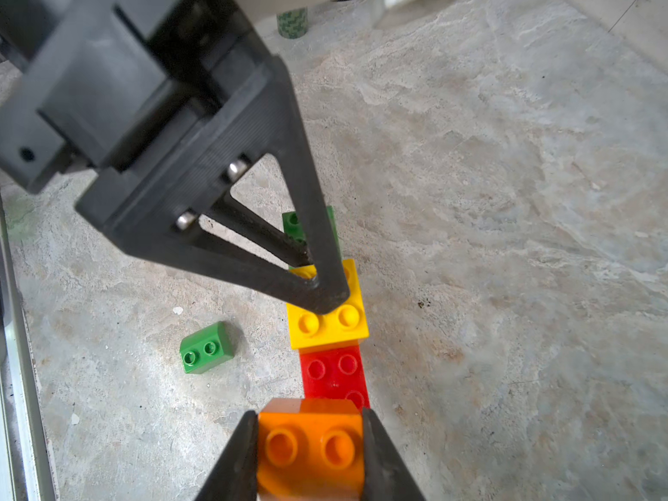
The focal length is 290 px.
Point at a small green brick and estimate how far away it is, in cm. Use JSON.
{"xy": [206, 349], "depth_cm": 22.2}
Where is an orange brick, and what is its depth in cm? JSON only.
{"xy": [312, 465], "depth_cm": 7.8}
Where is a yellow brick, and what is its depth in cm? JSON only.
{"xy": [314, 330], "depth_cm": 11.8}
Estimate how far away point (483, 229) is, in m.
0.279
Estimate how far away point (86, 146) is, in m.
0.069
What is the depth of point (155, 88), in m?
0.066
